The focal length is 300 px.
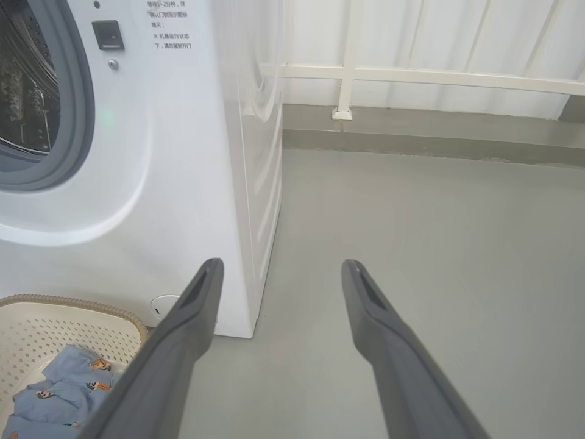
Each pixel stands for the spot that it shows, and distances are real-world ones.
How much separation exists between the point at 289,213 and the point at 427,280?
329 millimetres

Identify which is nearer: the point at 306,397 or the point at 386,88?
the point at 306,397

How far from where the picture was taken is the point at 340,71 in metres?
0.900

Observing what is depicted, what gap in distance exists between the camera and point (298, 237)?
2.184 feet

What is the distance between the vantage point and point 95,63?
9.16 inches

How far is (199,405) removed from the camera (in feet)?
1.336

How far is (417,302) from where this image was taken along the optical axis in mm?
547

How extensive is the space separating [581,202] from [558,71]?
437mm

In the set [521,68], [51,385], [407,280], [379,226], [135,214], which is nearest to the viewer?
[135,214]

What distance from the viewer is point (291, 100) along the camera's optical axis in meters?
1.036

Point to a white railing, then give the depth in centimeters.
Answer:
[463,76], 90.4 centimeters

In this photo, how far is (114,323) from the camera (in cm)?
39.3

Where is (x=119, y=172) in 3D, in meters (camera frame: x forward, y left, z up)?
(0.299, 0.184, 0.050)

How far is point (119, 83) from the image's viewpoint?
0.241 meters

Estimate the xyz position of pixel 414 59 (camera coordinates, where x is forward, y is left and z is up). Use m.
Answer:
(0.920, -0.365, 0.485)

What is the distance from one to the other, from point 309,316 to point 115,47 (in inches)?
18.08

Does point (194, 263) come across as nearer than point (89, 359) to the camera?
Yes

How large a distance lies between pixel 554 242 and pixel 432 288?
33.1 cm
